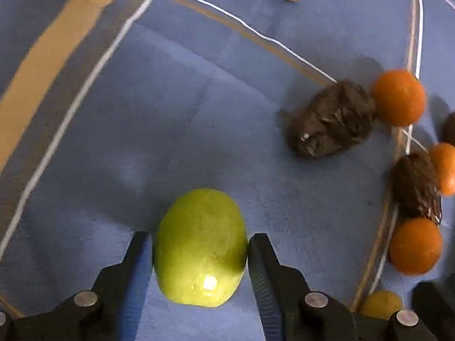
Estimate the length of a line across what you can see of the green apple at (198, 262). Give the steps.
Real span ≈ 4.7 cm
Edges: (194, 304), (207, 188)
Span in pixels = √((207 − 194)² + (304 − 188)²) = 117 px
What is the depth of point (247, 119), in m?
0.163
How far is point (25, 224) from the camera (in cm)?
13.4
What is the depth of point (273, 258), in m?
0.100
